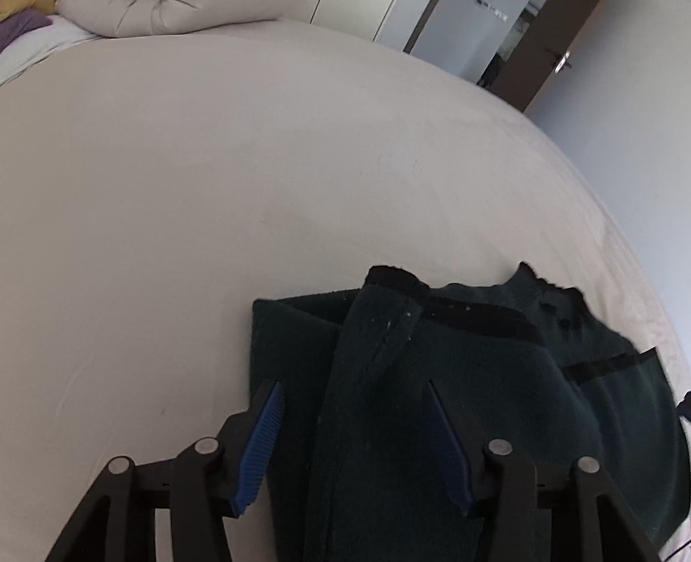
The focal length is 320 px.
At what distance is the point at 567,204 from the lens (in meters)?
0.45

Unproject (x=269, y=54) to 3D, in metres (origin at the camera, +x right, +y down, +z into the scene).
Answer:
(-0.130, -0.387, 0.435)

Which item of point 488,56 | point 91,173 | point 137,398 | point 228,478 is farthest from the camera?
point 488,56

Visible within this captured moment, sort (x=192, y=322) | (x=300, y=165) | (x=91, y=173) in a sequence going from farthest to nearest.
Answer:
(x=300, y=165)
(x=91, y=173)
(x=192, y=322)

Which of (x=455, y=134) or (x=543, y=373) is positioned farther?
(x=455, y=134)

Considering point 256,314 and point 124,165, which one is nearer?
point 256,314

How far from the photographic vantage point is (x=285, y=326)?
0.14 metres

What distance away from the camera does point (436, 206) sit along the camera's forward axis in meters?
0.27

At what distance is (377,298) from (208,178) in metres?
0.15

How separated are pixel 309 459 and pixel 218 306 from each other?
84mm

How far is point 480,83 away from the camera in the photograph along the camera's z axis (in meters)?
2.61

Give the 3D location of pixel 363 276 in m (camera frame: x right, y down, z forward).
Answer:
(0.011, -0.003, 0.193)

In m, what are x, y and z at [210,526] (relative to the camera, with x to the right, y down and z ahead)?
(-0.028, 0.049, 0.046)

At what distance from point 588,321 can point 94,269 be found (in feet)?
1.25

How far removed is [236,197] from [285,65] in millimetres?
351

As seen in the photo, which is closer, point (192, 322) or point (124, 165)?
point (192, 322)

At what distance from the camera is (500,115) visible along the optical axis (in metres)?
0.71

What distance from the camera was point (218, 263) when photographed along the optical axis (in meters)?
0.16

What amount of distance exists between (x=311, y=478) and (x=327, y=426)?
0.070 feet

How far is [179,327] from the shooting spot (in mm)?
134

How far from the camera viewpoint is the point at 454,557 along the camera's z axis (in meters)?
0.09

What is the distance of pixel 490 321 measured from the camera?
0.539ft

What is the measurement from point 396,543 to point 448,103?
2.215 ft
